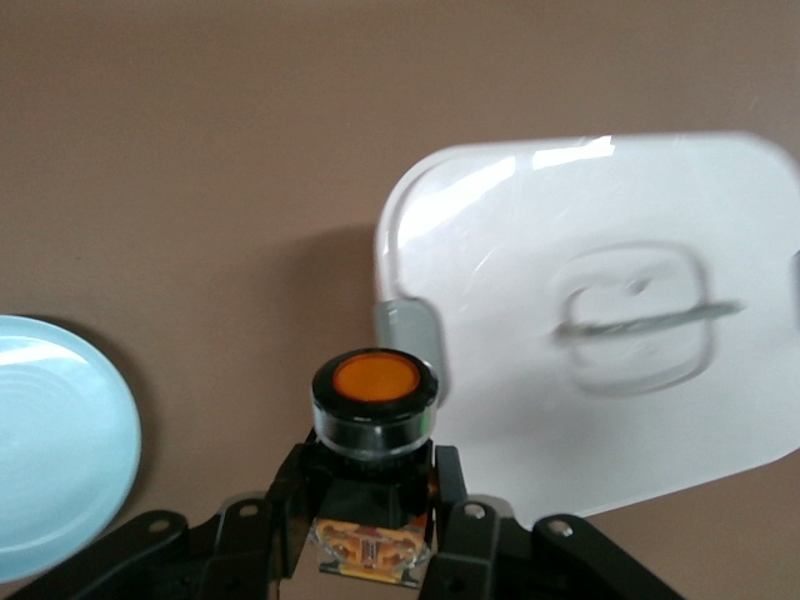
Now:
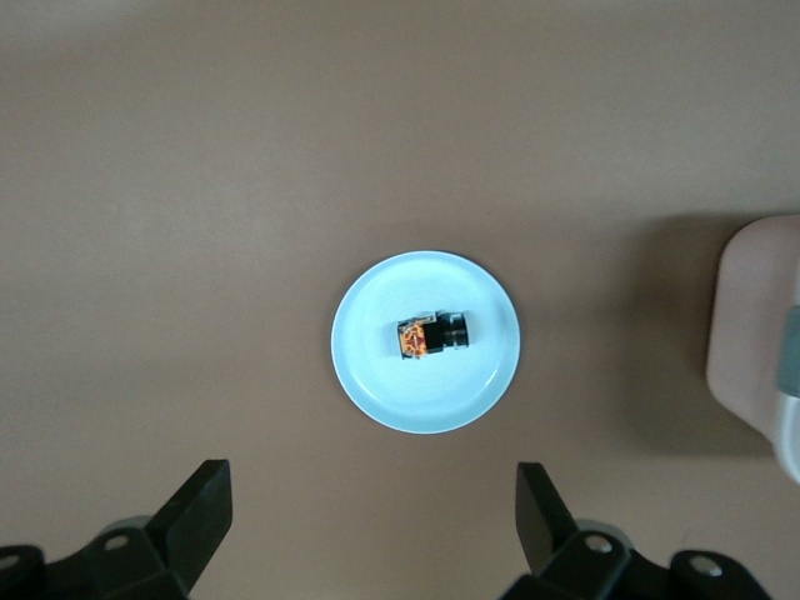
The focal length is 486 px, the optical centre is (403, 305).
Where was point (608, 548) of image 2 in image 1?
on the gripper
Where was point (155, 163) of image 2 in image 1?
out of view
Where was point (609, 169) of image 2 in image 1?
[226, 191]
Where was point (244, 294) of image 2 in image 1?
out of view
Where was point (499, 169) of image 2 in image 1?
[81, 203]
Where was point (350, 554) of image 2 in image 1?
out of view
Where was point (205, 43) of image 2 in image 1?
out of view
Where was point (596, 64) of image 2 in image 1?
[186, 76]
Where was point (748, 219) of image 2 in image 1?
hidden
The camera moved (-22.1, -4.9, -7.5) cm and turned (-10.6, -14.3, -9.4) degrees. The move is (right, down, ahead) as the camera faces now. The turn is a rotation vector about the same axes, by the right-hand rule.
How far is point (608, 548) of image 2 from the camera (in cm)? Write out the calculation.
Match in image 1: it moves with the camera, so can't triangulate
Depth ≈ 10.2 cm
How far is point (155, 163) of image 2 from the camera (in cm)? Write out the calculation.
Match in image 1: out of view, so can't triangulate
Depth ≈ 46.5 cm
